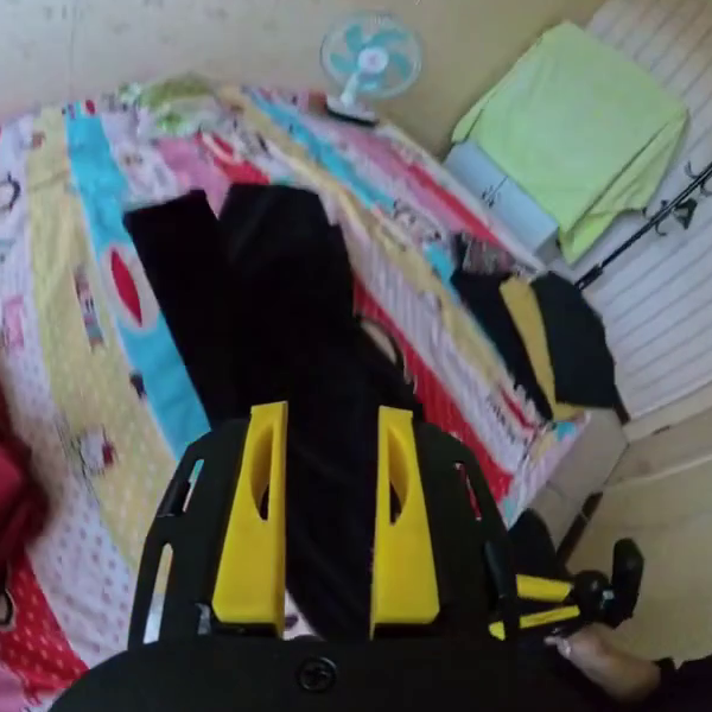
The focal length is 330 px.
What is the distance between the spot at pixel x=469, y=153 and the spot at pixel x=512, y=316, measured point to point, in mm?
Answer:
About 1647 millimeters.
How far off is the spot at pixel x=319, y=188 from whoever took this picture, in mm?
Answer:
About 770 millimeters.
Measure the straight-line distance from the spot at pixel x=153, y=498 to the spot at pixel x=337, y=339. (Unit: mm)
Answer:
About 334 millimeters.
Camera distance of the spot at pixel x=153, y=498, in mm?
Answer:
About 300 millimeters.
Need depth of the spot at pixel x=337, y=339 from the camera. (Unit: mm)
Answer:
About 511 millimeters.
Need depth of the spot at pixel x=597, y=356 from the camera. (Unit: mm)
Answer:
About 643 millimeters.
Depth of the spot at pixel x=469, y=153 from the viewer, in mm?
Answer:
About 1804 millimeters.
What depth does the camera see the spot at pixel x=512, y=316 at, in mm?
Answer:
About 673 millimeters.
